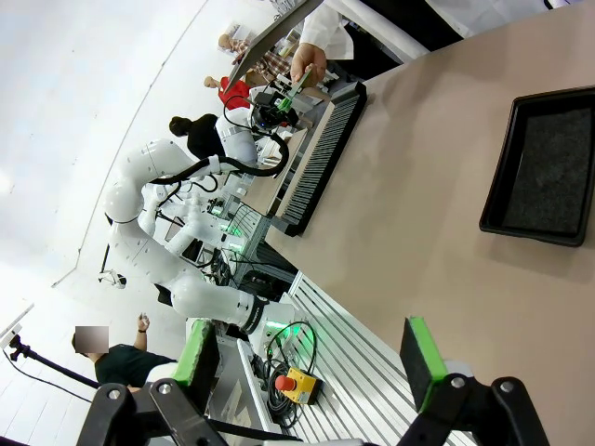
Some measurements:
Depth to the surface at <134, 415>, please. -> Along the camera's viewing axis, the surface at <134, 415> is 0.088 m out.
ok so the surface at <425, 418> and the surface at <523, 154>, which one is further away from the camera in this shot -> Between the surface at <425, 418> and the surface at <523, 154>, the object deeper in the scene is the surface at <523, 154>.
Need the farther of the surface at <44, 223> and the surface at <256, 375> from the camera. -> Of the surface at <44, 223> and the surface at <256, 375>, the one sitting further away is the surface at <44, 223>.
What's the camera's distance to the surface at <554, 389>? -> From the viewpoint of this photo, the surface at <554, 389> is 0.214 m away.
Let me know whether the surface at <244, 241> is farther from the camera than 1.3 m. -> Yes
